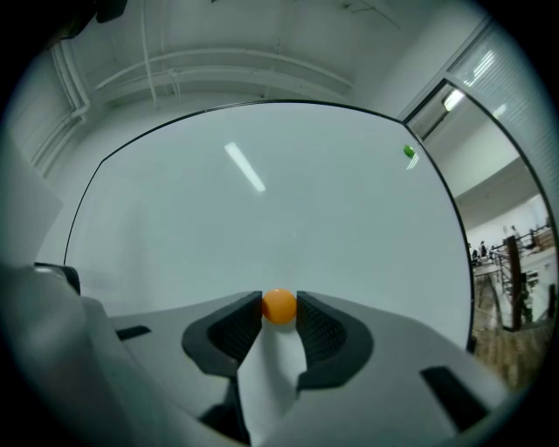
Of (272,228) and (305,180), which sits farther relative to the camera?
(305,180)

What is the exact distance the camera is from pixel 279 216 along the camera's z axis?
0.145 metres

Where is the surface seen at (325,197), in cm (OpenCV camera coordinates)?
(5.4, -3.2, 15.4)

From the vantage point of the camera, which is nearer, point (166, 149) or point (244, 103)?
point (166, 149)

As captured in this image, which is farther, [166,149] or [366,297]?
[166,149]

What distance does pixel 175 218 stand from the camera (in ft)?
0.480

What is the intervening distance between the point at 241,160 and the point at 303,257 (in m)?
0.158

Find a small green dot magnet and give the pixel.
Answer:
[409, 152]

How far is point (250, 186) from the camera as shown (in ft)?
0.527

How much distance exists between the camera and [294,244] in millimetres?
134

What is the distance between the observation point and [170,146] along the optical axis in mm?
206

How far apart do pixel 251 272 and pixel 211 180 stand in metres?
0.135

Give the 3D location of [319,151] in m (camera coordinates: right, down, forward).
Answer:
(0.059, -0.112, 0.183)

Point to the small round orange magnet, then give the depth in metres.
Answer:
(279, 307), 0.098 metres

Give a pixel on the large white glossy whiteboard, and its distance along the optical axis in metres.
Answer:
(263, 209), 0.149 metres

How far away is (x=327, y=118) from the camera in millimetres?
223

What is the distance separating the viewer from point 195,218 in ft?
0.479

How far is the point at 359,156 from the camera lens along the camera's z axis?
0.181m

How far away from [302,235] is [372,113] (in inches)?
15.53

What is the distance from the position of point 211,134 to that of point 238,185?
15.5cm
